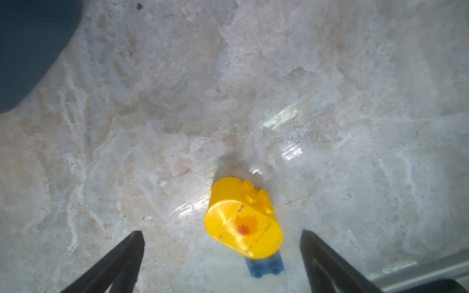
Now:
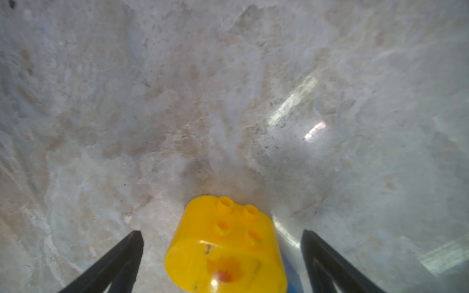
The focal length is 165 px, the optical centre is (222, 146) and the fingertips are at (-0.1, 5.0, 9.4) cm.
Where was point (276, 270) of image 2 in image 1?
[278, 230]
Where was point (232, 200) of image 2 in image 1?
[252, 184]
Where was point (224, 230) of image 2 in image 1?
[253, 199]
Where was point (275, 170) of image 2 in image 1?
[285, 170]
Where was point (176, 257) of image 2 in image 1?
[217, 211]
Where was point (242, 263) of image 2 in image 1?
[259, 222]
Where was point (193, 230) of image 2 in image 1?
[229, 195]
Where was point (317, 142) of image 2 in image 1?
[315, 158]
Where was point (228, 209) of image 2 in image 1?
[251, 188]
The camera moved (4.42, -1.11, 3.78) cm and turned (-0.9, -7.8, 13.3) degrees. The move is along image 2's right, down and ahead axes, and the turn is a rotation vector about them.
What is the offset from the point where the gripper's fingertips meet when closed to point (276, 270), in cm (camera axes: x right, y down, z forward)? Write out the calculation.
Same point in image 1: (278, 230)
Lens distortion: small
With the camera's turn undone = (278, 230) rotated by (0.9, 7.8, -13.3) degrees = (323, 214)
Disparity in y = 214 - 270 = -56 px
Pixels from centre = 214 - 146 = 68 px
Depth = (focal length * move down - pixels from centre * move ahead) / disparity = (165 * (-1.11) - 68 * 3.78) / (-56) = (-183.15 - 257.04) / (-56) = -440.19 / (-56) = 7.9 cm
Right of the camera ~ 2.6 cm
Down from the camera ~ 5.6 cm
From the fingertips = (right, down, depth) - fingertips = (2.6, 5.6, 7.9) - (-0.1, 5.0, 9.4) = (2.7, 0.6, -1.5) cm
Is that point where the fingertips would close? maybe
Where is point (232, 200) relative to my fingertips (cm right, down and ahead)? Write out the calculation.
Same point in image 1: (252, 184)
Lens distortion: small
With the camera's turn undone = (252, 184) rotated by (0.9, 7.8, -13.3) degrees = (284, 172)
Disparity in x = 284 - 232 = 52 px
Pixels from centre = 284 - 222 = 62 px
Depth = (focal length * move right - pixels from centre * move ahead) / disparity = (165 * 4.42 - 62 * 3.78) / 52 = (729.3 - 234.36) / 52 = 494.94 / 52 = 9.5 cm
Right of the camera ~ 0.6 cm
Down from the camera ~ 2.9 cm
From the fingertips = (right, down, depth) - fingertips = (0.6, 2.9, 9.5) - (-0.1, 5.0, 9.4) = (0.7, -2.1, 0.1) cm
Is that point where the fingertips would close? no
